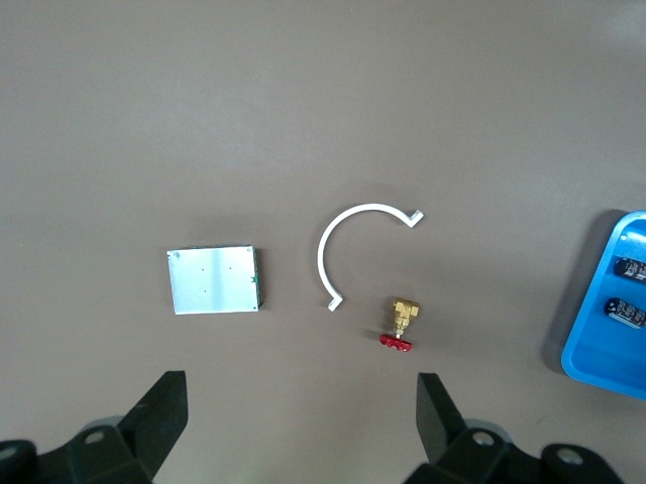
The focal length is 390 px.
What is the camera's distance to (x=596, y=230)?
0.578m

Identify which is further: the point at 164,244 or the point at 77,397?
the point at 77,397

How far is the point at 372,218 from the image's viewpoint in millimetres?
592

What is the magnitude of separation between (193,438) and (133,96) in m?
0.562

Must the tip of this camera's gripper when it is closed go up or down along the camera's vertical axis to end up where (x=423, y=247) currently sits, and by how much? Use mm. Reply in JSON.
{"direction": "up", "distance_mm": 60}

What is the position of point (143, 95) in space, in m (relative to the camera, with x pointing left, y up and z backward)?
(0.274, 0.227, -0.582)

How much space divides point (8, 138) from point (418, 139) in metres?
0.628

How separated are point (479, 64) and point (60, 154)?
2.115ft

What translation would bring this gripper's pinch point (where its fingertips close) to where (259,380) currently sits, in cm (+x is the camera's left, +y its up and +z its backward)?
(9.8, -15.8, -47.6)

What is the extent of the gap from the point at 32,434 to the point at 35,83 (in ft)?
1.918

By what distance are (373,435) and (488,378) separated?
0.207 m

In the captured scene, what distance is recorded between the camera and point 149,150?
0.594m

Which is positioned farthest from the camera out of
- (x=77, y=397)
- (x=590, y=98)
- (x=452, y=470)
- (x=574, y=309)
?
(x=77, y=397)

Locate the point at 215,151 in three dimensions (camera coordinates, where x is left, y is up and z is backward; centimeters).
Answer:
(16.7, 14.3, -59.0)

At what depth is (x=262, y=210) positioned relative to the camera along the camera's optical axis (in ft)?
1.965

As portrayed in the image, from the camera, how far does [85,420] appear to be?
2.187ft

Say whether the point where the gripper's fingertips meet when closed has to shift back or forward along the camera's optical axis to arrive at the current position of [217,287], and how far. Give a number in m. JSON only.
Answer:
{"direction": "forward", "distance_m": 0.418}

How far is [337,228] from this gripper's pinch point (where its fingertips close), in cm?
44.3

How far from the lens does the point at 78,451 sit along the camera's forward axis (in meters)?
0.099

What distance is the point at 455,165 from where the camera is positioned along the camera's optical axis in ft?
1.886

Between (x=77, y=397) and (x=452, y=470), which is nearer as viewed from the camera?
(x=452, y=470)

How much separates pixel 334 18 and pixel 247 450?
695mm

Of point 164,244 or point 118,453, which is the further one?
point 164,244

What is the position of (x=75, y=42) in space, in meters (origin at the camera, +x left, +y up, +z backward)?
(0.373, 0.303, -0.576)

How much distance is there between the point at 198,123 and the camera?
584 mm

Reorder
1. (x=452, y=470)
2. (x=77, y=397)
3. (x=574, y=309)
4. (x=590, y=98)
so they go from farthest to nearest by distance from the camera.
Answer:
(x=77, y=397) > (x=574, y=309) > (x=590, y=98) > (x=452, y=470)

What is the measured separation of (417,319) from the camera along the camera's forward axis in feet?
2.007
